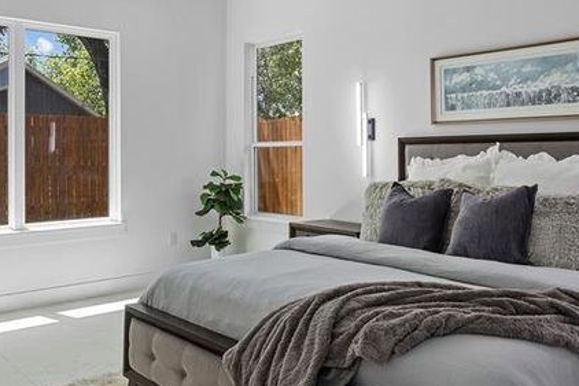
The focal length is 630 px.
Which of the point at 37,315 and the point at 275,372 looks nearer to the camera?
the point at 275,372

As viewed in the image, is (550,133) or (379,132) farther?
(379,132)

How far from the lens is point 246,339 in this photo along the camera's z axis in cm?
232

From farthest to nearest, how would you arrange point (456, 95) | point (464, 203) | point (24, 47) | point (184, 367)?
point (24, 47)
point (456, 95)
point (464, 203)
point (184, 367)

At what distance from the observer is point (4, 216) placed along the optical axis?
194 inches

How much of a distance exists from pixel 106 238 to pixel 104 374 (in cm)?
206

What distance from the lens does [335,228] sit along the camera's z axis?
4454 mm

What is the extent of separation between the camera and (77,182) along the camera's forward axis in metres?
5.30

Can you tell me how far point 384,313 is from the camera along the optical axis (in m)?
2.05

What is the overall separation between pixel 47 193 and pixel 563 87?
3915mm

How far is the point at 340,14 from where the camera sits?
4954 millimetres

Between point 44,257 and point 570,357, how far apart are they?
4157mm

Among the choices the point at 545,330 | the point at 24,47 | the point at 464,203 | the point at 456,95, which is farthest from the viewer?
the point at 24,47

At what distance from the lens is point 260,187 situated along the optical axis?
19.7 ft

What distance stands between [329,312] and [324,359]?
0.16 m

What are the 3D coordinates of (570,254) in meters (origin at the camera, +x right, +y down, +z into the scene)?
(1.21, 0.26, 2.78)

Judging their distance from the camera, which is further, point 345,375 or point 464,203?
point 464,203

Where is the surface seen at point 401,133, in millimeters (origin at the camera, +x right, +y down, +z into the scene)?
(807, -435, 4561)

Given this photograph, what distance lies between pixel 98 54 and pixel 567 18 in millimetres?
3707

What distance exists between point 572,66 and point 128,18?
3.62 meters

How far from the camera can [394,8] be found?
4.55 metres

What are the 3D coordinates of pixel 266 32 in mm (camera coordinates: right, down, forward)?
(-208, -1475, 5668)

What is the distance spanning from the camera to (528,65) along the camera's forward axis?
379cm
